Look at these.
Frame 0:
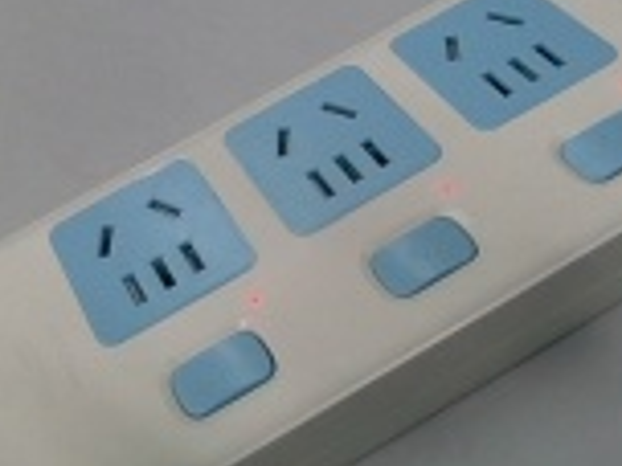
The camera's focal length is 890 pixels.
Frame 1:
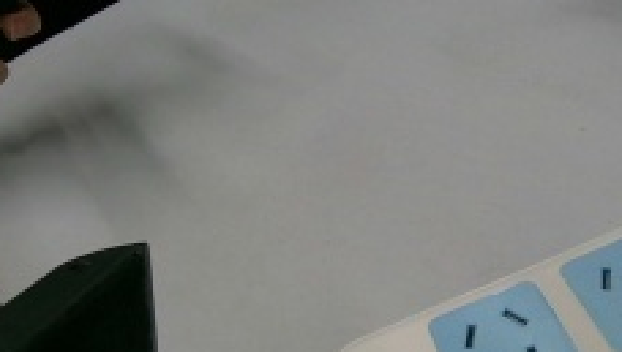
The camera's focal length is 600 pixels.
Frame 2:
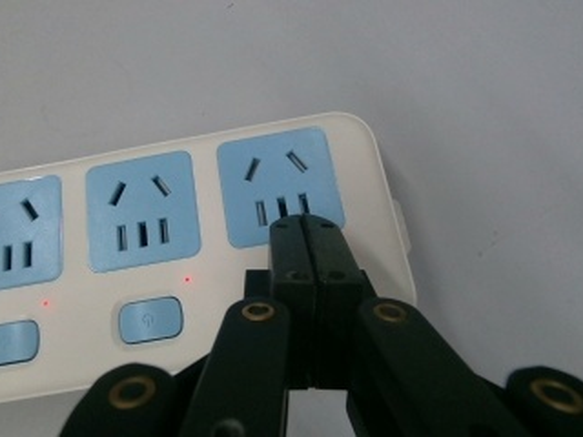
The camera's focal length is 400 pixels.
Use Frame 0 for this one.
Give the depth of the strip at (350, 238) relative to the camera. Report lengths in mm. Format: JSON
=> {"result_mm": 171}
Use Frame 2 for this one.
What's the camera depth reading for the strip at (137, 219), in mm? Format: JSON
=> {"result_mm": 115}
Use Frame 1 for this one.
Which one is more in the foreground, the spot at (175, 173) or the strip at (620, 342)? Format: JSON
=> {"result": "strip at (620, 342)"}
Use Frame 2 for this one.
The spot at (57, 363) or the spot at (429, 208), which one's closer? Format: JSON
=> {"result": "spot at (57, 363)"}
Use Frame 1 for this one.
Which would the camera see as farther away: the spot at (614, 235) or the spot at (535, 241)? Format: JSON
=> {"result": "spot at (535, 241)"}
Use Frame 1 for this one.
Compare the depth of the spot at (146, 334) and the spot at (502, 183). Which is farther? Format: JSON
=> {"result": "spot at (502, 183)"}
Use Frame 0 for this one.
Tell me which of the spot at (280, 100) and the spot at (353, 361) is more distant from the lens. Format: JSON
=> {"result": "spot at (280, 100)"}
